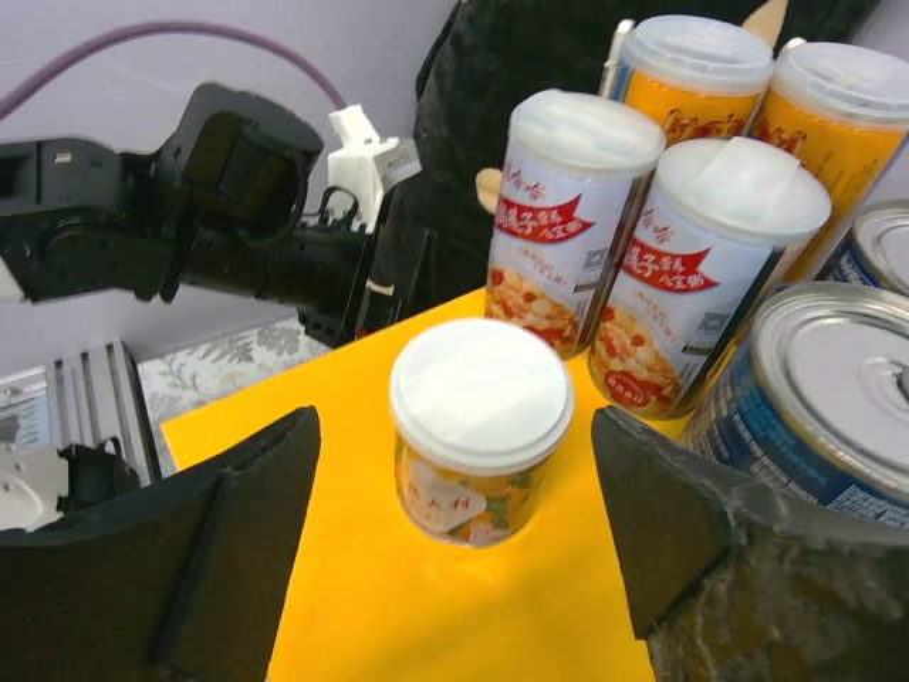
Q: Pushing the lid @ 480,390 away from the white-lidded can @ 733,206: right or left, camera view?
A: left
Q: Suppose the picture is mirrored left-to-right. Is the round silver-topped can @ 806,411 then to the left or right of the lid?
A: left
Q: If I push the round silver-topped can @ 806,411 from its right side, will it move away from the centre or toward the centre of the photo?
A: toward the centre
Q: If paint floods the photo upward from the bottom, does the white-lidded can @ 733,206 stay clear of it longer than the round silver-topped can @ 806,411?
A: yes
